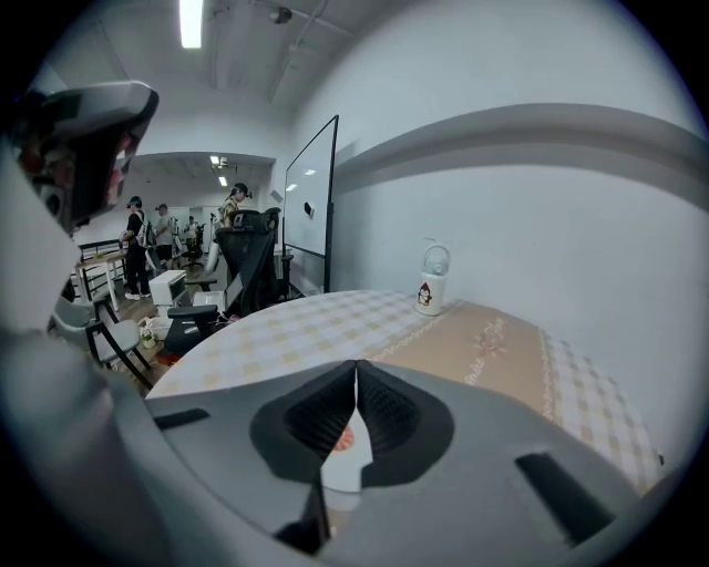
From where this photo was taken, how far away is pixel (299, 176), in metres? 1.351 m
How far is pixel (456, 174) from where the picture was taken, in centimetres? 60.7 cm
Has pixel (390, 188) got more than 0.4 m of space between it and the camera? Yes
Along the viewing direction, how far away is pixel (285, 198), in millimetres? 1837 mm
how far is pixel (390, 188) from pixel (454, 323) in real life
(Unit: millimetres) 856 mm
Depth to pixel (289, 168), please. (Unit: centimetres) 166.7 cm
